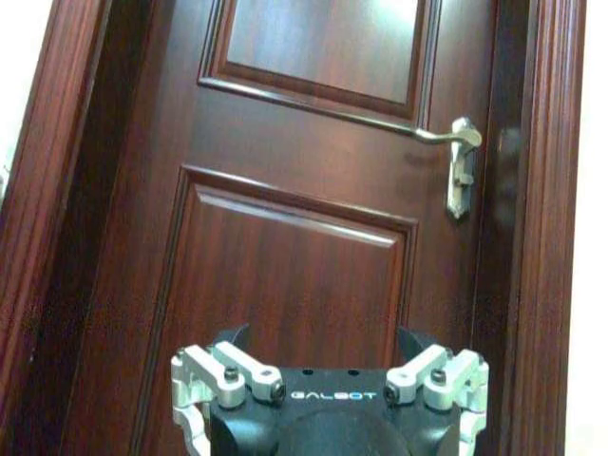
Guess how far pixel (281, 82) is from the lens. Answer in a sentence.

The distance between the lens and pixel (281, 82) is 23.1 inches.

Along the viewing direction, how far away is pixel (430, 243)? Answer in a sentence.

Pixel (430, 243) appears at a camera distance of 22.1 inches.

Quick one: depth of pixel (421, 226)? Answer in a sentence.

Relative to the camera, pixel (421, 226) sits at a depth of 22.2 inches.

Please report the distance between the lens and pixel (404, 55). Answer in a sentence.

By my estimate, pixel (404, 55) is 23.6 inches from the camera.

